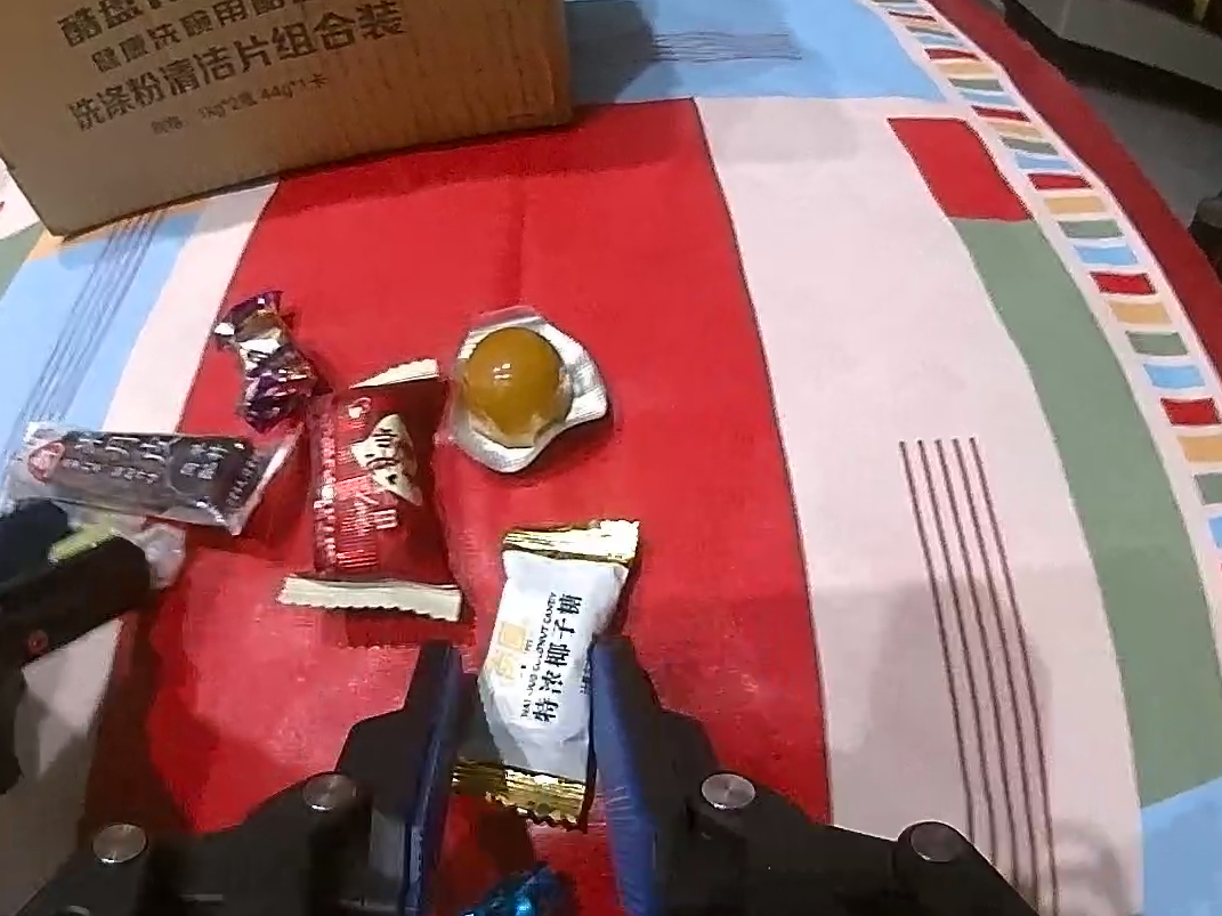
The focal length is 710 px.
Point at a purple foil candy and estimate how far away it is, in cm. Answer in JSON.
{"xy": [270, 369], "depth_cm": 16.2}
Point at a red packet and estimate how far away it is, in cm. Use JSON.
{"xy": [370, 500], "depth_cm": 13.6}
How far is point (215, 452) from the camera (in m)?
0.154
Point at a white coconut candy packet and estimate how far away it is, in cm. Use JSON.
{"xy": [552, 654], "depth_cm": 12.2}
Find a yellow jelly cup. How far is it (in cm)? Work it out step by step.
Pixel: (512, 380)
Edges: (446, 431), (582, 345)
Span in pixels = sqrt((582 - 446)^2 + (431 - 345)^2) = 161 px
Real span: about 3.7 cm
Distance from the camera = focal length * real span / span in pixels = 710 * 3.7 / 161 = 16.3 cm
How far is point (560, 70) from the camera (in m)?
0.204
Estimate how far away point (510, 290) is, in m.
0.186
